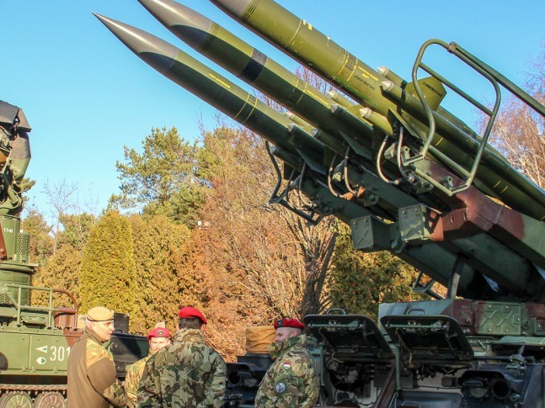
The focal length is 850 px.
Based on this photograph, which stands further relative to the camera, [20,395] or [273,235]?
[273,235]

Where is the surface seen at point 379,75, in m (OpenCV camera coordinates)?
(0.94, -1.13, 7.67)

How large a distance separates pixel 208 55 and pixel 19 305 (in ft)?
19.0

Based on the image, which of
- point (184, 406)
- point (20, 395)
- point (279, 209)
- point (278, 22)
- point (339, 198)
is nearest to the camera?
point (184, 406)

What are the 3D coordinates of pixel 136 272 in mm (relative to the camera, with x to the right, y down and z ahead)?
(-3223, 1609, 19949)

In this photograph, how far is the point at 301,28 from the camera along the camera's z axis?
7424 mm

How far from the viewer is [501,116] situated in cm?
3137

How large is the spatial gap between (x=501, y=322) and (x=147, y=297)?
40.6 ft

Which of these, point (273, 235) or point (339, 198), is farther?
point (273, 235)

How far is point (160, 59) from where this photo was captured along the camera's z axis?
25.0ft

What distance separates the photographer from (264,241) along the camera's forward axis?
44.2ft

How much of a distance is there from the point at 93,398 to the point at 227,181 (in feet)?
30.7

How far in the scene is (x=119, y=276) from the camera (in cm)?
1984

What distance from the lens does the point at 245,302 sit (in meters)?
14.6

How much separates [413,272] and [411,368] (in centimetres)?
731

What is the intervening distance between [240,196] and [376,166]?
6.55 metres

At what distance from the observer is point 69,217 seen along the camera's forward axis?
36333 millimetres

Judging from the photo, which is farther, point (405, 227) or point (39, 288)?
point (39, 288)

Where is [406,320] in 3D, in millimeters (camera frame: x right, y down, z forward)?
(975, 849, 6253)

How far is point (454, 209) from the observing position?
7577mm

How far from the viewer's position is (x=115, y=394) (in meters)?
5.38

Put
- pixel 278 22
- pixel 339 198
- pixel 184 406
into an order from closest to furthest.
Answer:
pixel 184 406 → pixel 278 22 → pixel 339 198

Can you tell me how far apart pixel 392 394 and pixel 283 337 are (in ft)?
4.72
